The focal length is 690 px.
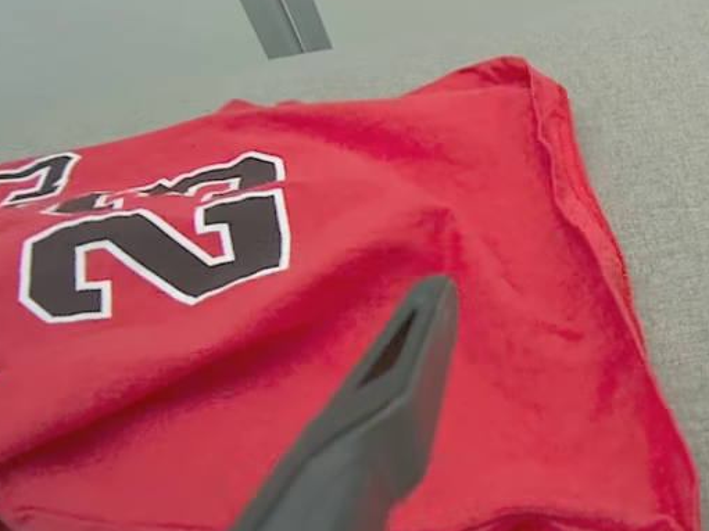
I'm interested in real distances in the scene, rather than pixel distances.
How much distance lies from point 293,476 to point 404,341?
0.085 ft

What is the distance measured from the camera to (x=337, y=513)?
7.3 centimetres

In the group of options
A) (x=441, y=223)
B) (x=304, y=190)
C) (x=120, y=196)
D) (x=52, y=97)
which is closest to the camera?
(x=441, y=223)

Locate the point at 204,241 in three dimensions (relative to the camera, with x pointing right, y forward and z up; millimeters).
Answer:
(-47, 251, 8)

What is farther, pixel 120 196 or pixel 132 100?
pixel 132 100

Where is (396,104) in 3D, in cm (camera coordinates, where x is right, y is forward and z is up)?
(1.7, 29.7, 6.8)

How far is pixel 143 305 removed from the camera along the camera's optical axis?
0.236 m

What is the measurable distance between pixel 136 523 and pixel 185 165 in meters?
0.157

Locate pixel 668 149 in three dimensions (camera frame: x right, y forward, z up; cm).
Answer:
(12.3, 25.3, 4.7)

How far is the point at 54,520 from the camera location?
0.626 ft

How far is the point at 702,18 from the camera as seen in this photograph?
0.337 metres

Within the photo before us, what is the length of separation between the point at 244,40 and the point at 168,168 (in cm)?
54.8

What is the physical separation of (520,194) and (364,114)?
85 millimetres

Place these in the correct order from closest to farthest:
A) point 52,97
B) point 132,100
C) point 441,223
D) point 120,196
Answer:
point 441,223 → point 120,196 → point 132,100 → point 52,97

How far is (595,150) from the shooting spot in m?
0.266

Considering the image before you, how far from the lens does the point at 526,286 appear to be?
21.4 cm

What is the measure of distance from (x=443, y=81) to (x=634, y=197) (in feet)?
0.386

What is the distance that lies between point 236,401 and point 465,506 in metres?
0.074

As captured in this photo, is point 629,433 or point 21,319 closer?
point 629,433

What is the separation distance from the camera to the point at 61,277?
24.9 cm

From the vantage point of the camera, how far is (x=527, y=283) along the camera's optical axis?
0.215 metres

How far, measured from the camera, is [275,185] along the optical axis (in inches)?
10.57

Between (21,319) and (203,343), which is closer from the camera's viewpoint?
(203,343)
